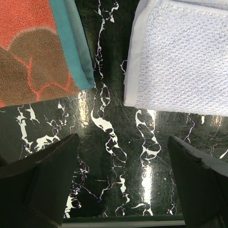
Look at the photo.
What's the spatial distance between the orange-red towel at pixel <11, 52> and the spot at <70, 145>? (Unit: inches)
5.0 in.
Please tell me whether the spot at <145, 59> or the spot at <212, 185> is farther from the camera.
The spot at <145, 59>.
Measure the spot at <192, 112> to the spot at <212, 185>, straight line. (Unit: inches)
6.0 in.
